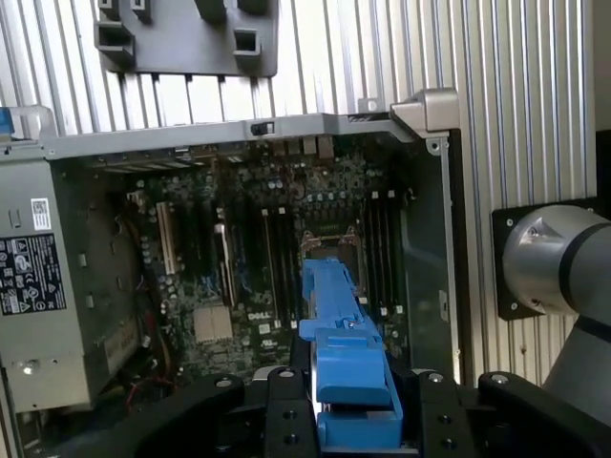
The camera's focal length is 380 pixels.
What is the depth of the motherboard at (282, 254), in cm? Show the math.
Actual span ≈ 32.1 cm
Edge pixels: (145, 275), (400, 237)
Span in pixels = √((400 - 145)² + (275 - 237)²) = 258 px
Distance = focal length · actual span / span in pixels = 380 · 32.1 / 258 = 47.3 cm
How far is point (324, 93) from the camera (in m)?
0.48
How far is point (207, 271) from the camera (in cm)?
47.0
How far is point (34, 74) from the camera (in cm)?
44.3
